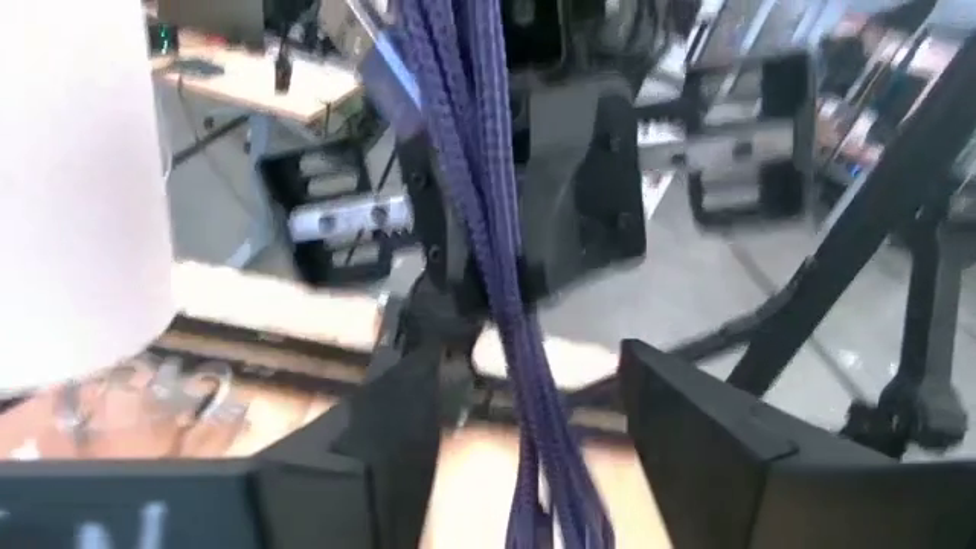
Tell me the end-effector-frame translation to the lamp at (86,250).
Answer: left: 9.6 in, down: 1.0 in, forward: 6.7 in
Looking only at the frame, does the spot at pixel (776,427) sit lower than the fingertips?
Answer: yes
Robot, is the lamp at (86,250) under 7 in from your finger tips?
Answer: no
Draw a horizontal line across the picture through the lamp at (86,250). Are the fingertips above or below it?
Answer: below
